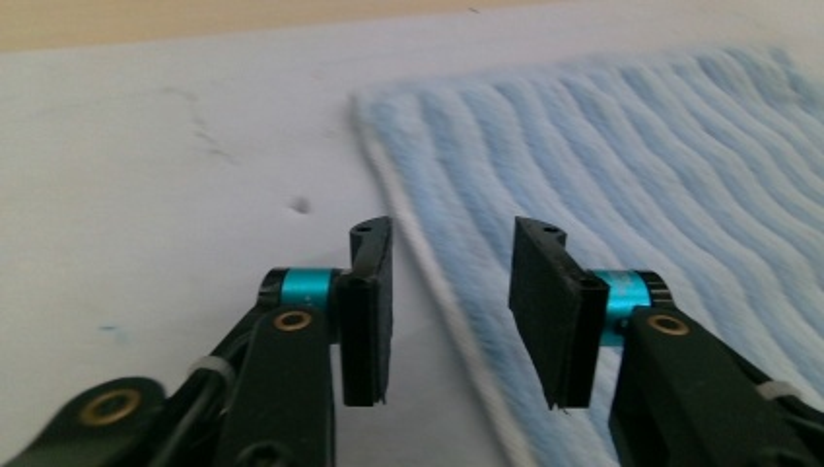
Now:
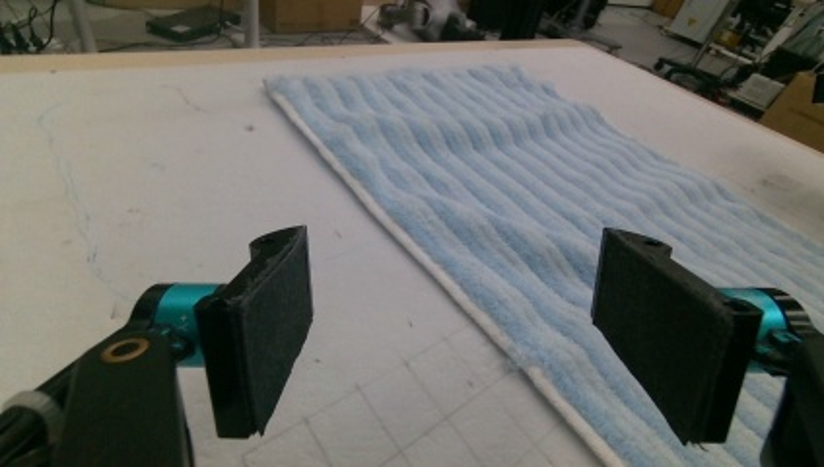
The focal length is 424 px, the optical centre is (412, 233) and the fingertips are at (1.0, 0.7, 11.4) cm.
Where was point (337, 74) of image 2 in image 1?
[477, 78]
